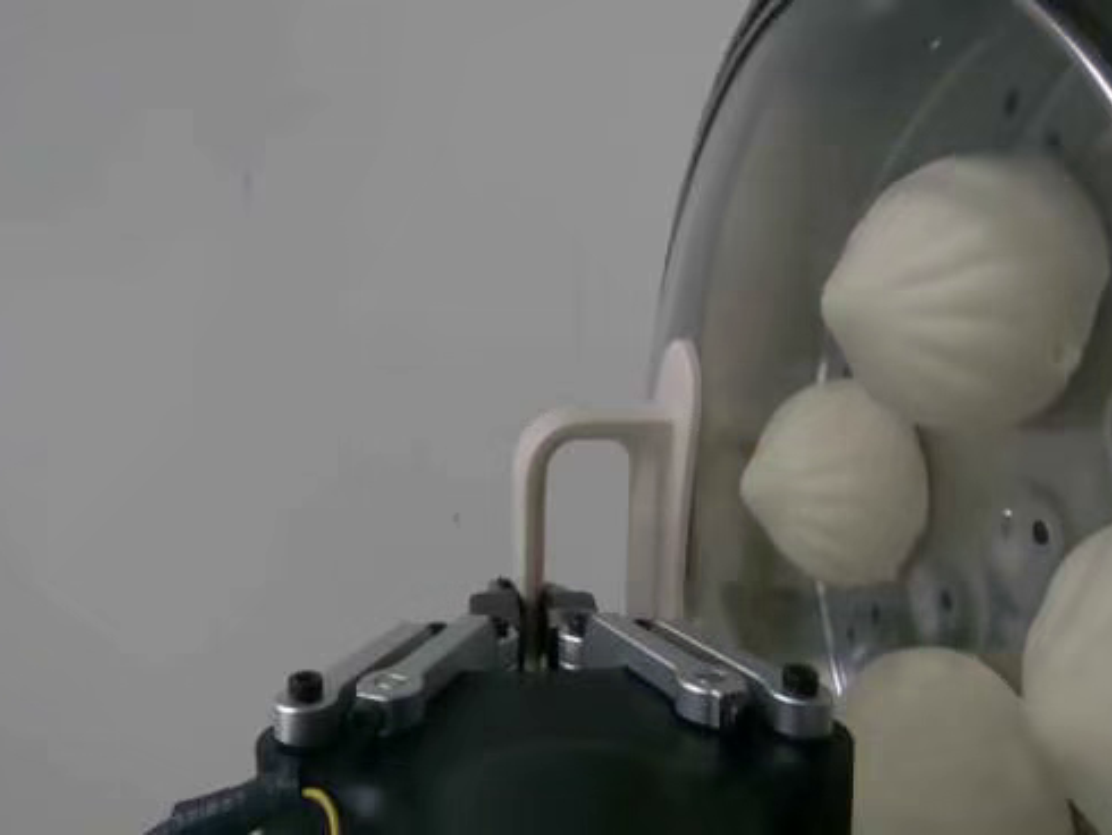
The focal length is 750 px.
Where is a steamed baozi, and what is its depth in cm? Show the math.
Pixel: (834, 482)
Endpoints: (767, 426), (914, 544)
Apparent span = √((914 - 767)² + (544 - 426)²) = 189 px
True span ≈ 6.7 cm
Depth = focal length · true span / apparent span = 750 · 6.7 / 189 = 26.6 cm
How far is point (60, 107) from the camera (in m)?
0.476
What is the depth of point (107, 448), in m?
0.503
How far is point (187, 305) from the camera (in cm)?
49.1
